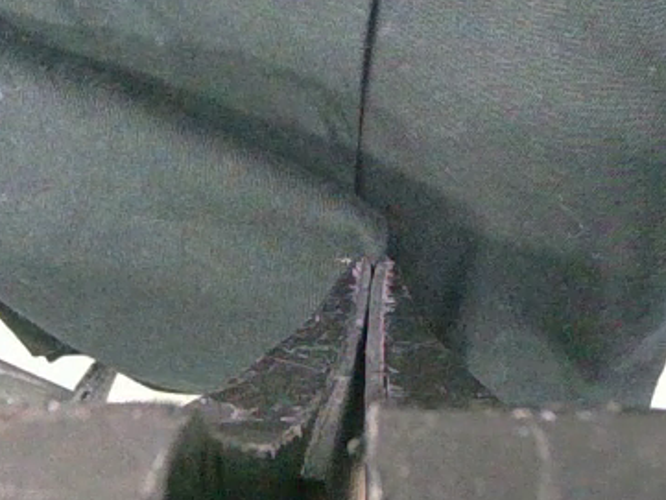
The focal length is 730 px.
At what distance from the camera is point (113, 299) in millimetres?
176

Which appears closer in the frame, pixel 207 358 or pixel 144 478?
pixel 144 478

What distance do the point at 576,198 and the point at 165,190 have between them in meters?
0.086

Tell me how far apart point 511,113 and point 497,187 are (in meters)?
0.017

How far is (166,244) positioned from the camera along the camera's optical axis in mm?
162

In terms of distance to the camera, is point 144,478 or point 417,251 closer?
point 144,478

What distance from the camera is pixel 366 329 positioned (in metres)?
0.108

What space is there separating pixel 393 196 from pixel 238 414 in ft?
0.288

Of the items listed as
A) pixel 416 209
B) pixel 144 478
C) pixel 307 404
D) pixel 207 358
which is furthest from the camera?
pixel 207 358

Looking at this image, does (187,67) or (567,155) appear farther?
(187,67)

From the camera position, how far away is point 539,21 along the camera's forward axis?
4.98 inches

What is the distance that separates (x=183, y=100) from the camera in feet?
0.525

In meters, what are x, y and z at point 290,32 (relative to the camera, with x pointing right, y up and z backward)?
(-0.009, 0.045, -0.148)

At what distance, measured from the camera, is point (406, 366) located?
92mm

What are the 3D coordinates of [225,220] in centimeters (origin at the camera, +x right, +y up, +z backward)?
(-2.3, 0.7, -15.8)

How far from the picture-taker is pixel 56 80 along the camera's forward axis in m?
0.157

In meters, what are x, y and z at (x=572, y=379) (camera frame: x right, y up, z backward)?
(0.054, -0.029, -0.161)

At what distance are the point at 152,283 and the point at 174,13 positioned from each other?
0.060 m

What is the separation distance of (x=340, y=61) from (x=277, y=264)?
0.045m

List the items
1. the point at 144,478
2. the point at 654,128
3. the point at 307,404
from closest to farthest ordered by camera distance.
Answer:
1. the point at 144,478
2. the point at 307,404
3. the point at 654,128

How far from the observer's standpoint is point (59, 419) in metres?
0.036

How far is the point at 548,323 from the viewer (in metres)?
0.156
